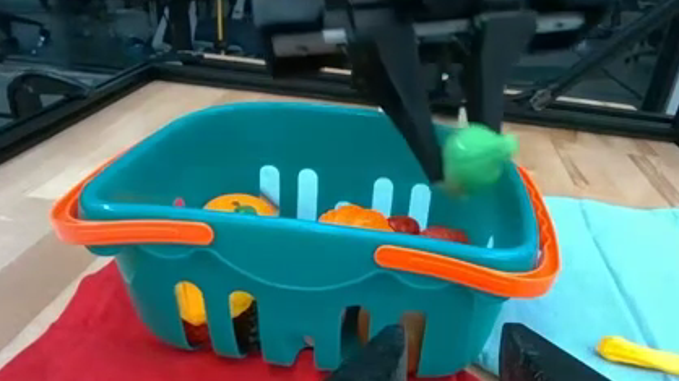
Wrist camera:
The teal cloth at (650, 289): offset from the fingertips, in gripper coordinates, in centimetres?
It's 17.2 cm right, 10.2 cm down and 26.7 cm forward in the gripper's frame.

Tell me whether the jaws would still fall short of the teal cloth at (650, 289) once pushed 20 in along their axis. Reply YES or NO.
NO

